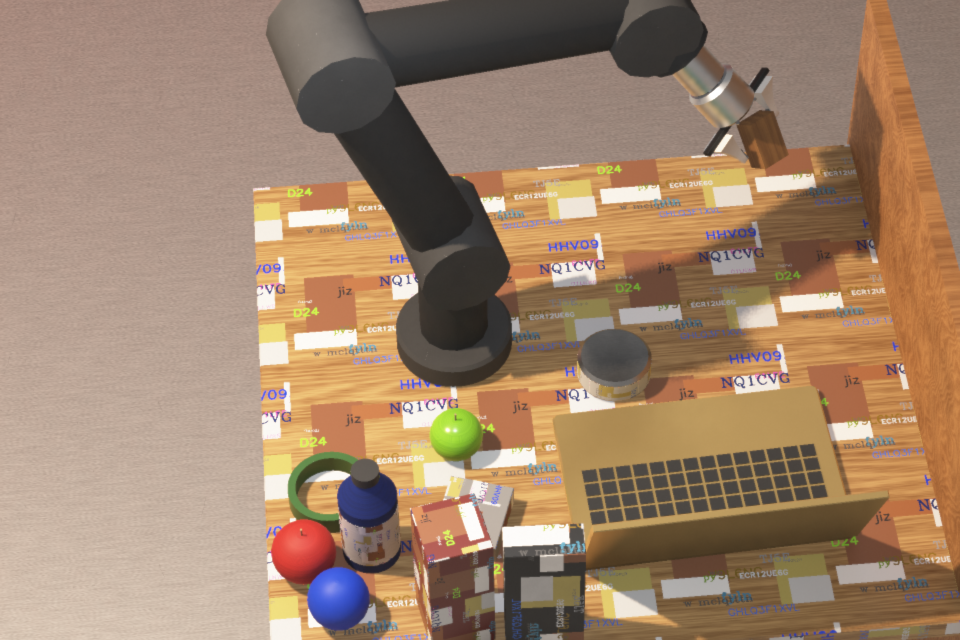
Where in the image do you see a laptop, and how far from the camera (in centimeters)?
(705, 476), 280.9 centimeters

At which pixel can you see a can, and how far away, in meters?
(614,364), 2.883 meters

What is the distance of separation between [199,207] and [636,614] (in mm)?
1487

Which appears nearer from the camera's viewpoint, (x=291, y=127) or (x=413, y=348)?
(x=413, y=348)

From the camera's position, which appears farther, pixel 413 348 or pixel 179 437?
pixel 179 437

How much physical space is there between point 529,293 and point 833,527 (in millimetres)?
505

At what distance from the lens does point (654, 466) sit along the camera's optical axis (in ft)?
9.249

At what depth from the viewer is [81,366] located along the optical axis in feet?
12.394

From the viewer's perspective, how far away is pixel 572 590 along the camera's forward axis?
260.5cm

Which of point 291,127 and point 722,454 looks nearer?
point 722,454

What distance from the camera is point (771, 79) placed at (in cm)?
283.6

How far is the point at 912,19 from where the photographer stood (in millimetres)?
4215

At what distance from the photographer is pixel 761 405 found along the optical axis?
9.422 ft

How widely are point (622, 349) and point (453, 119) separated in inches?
49.59

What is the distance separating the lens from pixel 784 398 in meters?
2.877

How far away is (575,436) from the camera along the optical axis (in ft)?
9.345

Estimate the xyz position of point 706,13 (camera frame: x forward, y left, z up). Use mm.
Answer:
(4232, -379, 513)

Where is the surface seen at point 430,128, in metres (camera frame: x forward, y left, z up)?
(4.075, 0.080, 0.309)

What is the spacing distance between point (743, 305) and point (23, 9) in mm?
1754
